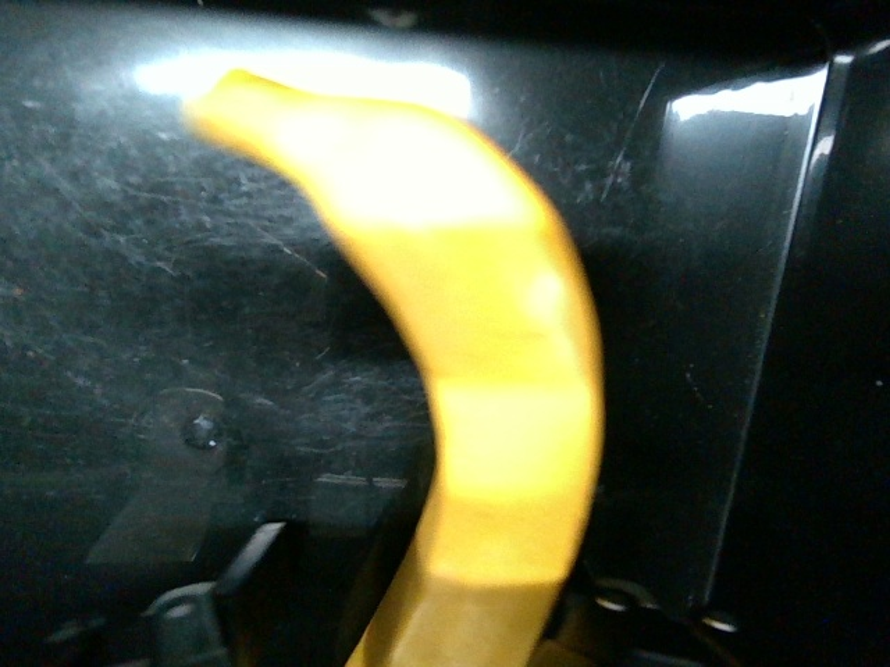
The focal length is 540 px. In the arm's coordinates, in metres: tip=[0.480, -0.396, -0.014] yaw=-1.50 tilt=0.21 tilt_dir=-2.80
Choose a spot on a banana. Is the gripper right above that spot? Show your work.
Banana: at (480, 375)
Going straight down, the gripper lands at: (415, 543)
Error right in the image ≈ 0.014 m
Error up in the image ≈ 0.071 m
Image right, in the arm's axes = (cos(yaw), sin(yaw)) = (cos(-1.50), sin(-1.50)) = (0.071, -0.997)
Image up, in the arm's axes = (-sin(yaw), cos(yaw)) = (0.997, 0.071)
Move = error right * image right + error up * image up = 0.014 * (0.071, -0.997) + 0.071 * (0.997, 0.071) = (0.072, -0.009) m
Target = tip + move = (0.480, -0.396) + (0.072, -0.009) = (0.552, -0.405) m
Length of the move = sqrt(0.072^2 + (-0.009)^2) = 0.073 m
Lined up (within 0.02 m)? 0.073 >= 0.02, so no
